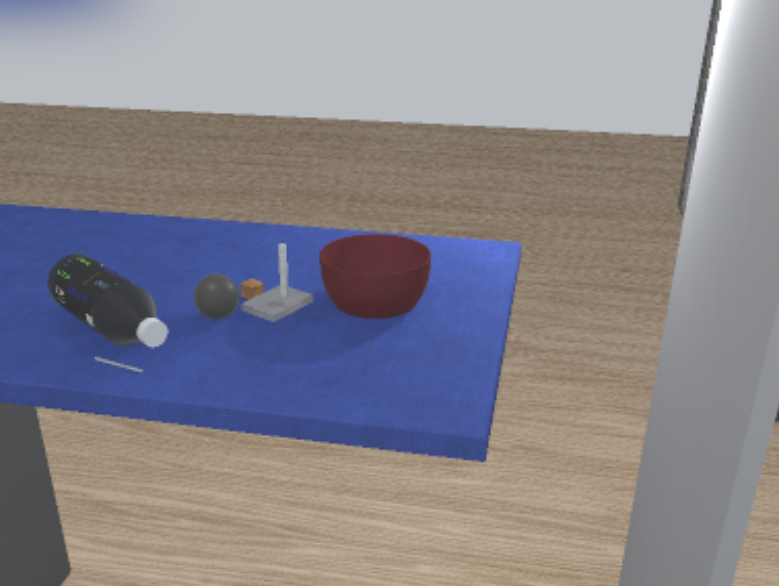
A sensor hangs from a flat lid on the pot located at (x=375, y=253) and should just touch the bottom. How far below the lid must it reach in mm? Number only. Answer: 57
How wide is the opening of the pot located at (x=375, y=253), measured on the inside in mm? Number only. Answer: 135
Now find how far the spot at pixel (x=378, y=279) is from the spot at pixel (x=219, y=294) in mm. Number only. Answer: 189
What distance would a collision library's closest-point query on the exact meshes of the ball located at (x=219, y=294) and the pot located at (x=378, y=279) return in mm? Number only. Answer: 103
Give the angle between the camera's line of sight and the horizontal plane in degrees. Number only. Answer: 24
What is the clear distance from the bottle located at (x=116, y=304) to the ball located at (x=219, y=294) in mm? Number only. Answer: 51
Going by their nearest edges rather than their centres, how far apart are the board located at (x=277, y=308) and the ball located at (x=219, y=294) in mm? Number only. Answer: 10
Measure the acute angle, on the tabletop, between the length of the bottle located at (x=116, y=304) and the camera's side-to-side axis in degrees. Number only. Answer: 47
